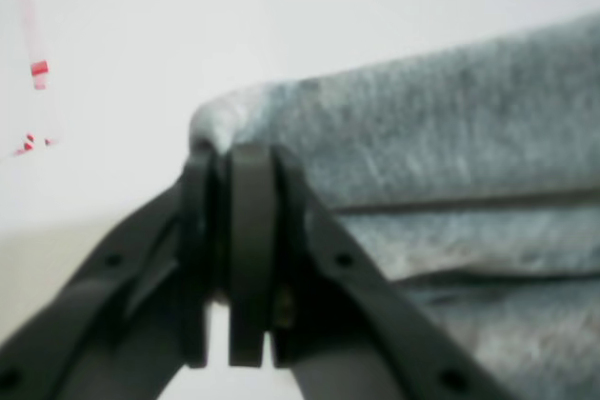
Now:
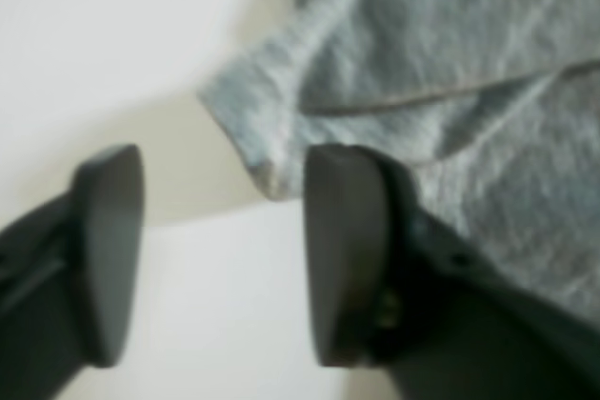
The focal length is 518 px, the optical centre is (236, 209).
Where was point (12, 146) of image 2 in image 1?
hidden
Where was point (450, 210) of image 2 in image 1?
out of view
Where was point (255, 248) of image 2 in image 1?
out of view
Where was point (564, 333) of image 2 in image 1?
on the gripper
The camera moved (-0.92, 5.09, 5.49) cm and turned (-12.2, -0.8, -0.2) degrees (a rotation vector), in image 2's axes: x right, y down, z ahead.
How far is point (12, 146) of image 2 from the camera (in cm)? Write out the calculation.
Same point in image 1: hidden, so can't triangulate
Estimated depth ≈ 19.9 cm
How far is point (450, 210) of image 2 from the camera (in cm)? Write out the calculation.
Same point in image 1: out of view, so can't triangulate
Estimated depth ≈ 15.4 cm
